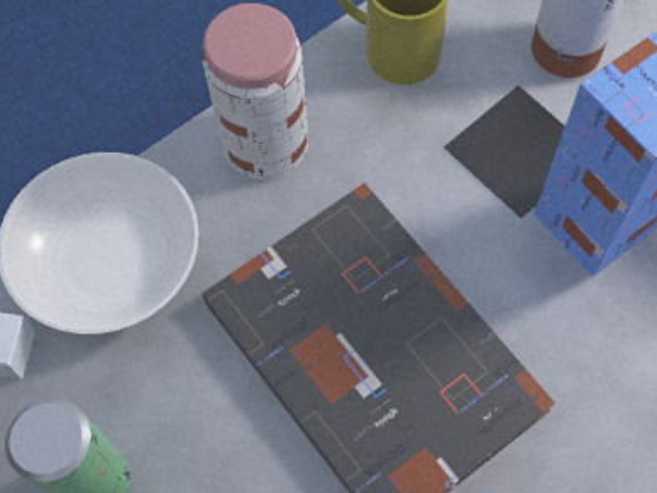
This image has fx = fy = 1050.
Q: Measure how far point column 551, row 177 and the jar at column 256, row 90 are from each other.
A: About 233 millimetres
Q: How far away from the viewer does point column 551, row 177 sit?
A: About 800 millimetres
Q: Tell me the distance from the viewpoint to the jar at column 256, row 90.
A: About 763 millimetres
